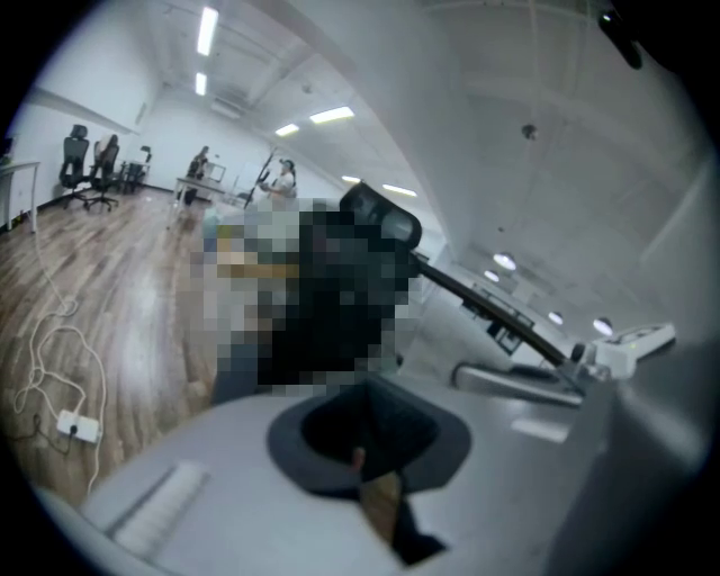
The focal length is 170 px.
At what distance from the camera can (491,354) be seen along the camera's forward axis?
112mm

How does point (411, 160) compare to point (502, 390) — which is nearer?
point (502, 390)

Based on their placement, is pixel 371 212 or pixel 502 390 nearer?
pixel 502 390

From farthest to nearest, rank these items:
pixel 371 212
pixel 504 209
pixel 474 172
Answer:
pixel 504 209 → pixel 474 172 → pixel 371 212

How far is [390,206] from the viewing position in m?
0.610

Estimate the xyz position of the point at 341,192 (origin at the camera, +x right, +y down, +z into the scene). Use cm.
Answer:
(-67.7, -346.4, 554.3)

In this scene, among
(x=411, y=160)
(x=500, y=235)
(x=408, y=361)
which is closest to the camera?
(x=408, y=361)

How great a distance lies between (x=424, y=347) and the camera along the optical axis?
0.144 m

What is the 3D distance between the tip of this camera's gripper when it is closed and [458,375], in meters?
0.076

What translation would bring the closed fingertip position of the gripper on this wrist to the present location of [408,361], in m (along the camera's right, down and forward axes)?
(0.039, 0.017, 0.044)

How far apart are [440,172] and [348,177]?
378.3 centimetres

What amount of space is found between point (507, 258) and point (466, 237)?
54.73 inches

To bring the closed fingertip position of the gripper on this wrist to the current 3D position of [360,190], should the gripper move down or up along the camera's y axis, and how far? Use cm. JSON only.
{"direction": "up", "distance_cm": 38.7}

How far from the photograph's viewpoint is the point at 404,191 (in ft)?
14.438

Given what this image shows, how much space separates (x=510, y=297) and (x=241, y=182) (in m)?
9.260

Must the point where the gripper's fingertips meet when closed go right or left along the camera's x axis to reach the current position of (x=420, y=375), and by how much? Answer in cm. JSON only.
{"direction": "right", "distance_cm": 5.0}

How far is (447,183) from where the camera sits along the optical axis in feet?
7.554

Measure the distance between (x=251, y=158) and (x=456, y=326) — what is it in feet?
19.483

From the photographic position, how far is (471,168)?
82.08 inches

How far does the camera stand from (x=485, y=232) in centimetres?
367.0

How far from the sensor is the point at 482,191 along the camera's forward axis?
259.8 centimetres

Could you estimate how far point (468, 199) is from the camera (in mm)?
2848

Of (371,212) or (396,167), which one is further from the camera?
(396,167)

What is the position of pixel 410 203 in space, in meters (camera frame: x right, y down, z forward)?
(1.481, -2.583, 4.607)

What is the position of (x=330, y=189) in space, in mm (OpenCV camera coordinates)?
(-1040, -3454, 5282)

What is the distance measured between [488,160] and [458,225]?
1.834 meters

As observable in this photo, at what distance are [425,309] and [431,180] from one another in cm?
276.1
